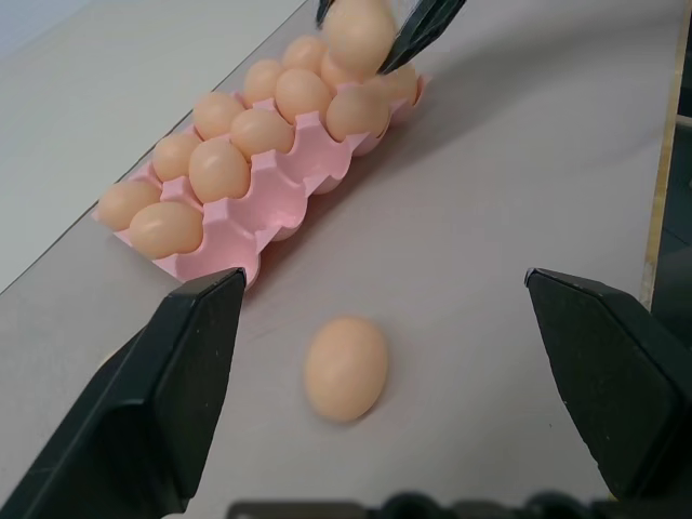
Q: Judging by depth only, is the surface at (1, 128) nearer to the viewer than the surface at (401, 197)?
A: No
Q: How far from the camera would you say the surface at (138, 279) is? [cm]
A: The camera is 28.3cm from the surface at (138, 279).
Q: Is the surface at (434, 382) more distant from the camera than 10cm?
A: Yes
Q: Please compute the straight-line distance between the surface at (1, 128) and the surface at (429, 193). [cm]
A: approx 47.3cm
